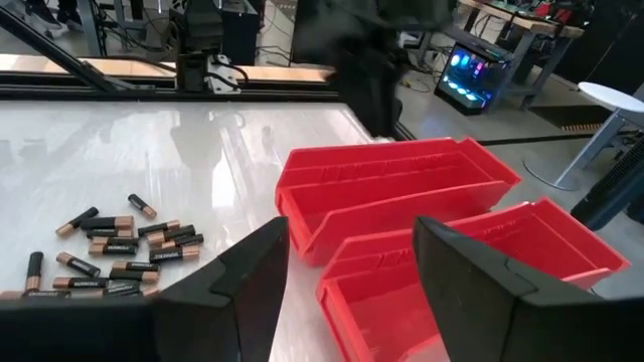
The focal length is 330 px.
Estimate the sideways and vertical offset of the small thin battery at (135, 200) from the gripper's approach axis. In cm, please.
23.3 cm left / 10.5 cm down
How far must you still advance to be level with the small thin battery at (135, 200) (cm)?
approximately 25.8 cm
